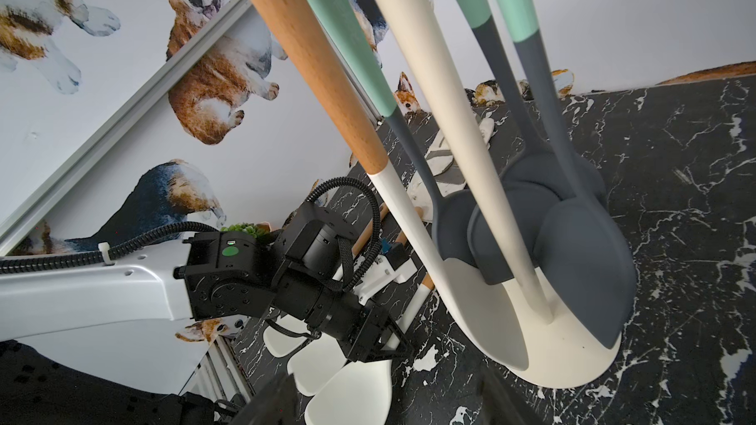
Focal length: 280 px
[request] I need to center on the wood-handled spatula near (432, 248). Shift left or right?
(a) left
(b) right
[reply] (b) right
[request] In the wrist camera image, does the gripper need to move up or down to point straight at the white spatula near (345, 409)?
(a) up
(b) down
[reply] (b) down
[request] How far into the scene is the wood-handled spatula near (432, 248), counting from the camera?
(a) 34.5 centimeters
(b) 18.7 centimeters
[reply] (b) 18.7 centimeters
[request] my fingertips and the cream rack near (571, 362): how far apart?
(a) 18.9 centimeters
(b) 28.9 centimeters
(c) 8.1 centimeters
(d) 12.4 centimeters
[reply] (b) 28.9 centimeters
[request] Still short of the white spatula near (345, 409) after the jaws advance 10 centimeters straight ahead?
(a) No
(b) Yes
[reply] (b) Yes
[request] Right or left: which way to slide the gripper toward the white spatula near (345, 409)?
(a) right
(b) left
[reply] (b) left
